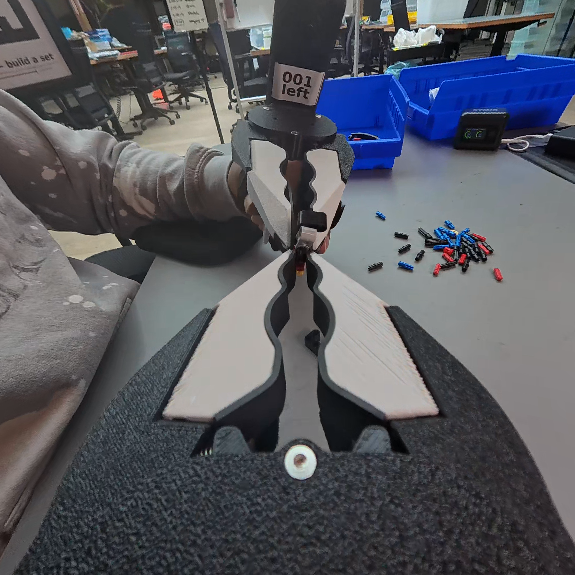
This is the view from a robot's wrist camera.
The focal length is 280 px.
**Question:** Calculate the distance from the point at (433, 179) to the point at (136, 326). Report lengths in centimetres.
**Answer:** Approx. 46cm

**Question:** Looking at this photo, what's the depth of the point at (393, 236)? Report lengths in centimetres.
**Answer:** Approx. 34cm

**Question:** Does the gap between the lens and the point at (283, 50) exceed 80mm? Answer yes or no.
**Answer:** Yes

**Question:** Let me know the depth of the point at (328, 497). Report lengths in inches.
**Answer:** Approx. 2in

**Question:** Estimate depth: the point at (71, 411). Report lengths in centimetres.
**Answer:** Approx. 21cm

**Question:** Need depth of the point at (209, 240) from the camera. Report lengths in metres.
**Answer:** Approx. 0.35m

